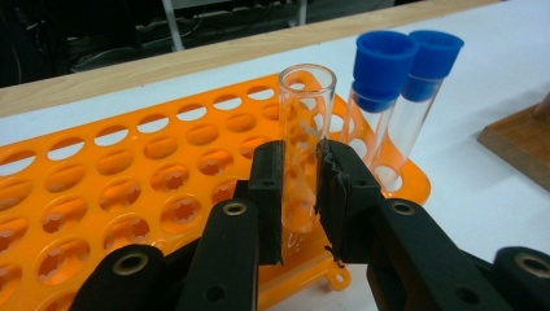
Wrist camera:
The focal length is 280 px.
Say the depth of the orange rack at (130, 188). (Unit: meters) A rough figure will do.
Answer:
0.13 m.
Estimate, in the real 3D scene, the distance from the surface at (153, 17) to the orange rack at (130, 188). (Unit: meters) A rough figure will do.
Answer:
2.09 m.
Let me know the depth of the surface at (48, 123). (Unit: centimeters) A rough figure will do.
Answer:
23 cm.
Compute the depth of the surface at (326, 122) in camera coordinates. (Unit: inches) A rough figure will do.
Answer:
3 in.
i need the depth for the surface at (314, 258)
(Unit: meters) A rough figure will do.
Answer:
0.10 m.
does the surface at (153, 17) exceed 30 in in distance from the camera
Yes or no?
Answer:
Yes.
